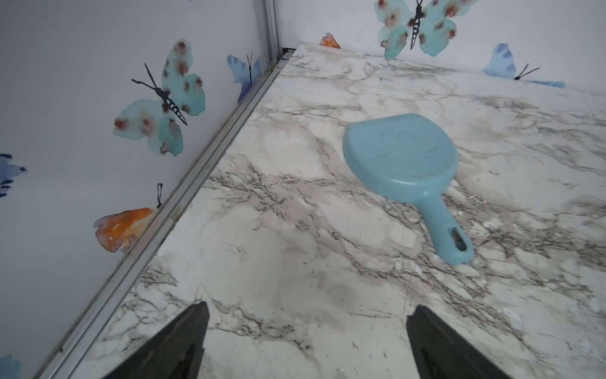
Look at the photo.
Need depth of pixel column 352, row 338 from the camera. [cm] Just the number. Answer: 18.8
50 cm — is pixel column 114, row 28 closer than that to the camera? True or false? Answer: true
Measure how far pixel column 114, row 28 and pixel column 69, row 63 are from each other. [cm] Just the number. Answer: 5.9
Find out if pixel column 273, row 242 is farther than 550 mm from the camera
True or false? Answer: false
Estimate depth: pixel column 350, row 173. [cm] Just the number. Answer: 27.5
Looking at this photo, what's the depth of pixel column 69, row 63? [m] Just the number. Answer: 0.201
